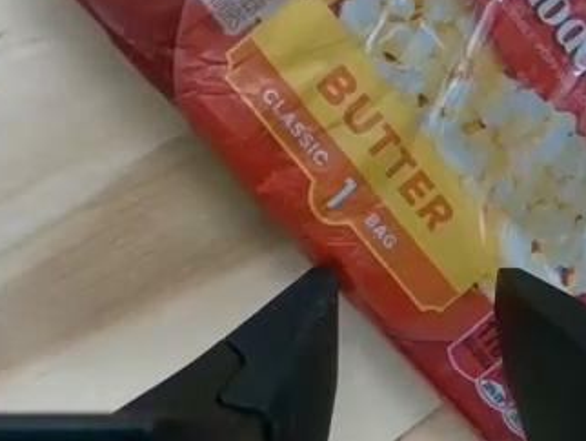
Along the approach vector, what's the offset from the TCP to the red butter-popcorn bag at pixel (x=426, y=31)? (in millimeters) About 17 millimeters, forward only.
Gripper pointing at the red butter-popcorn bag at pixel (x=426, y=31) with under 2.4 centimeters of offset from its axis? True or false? false
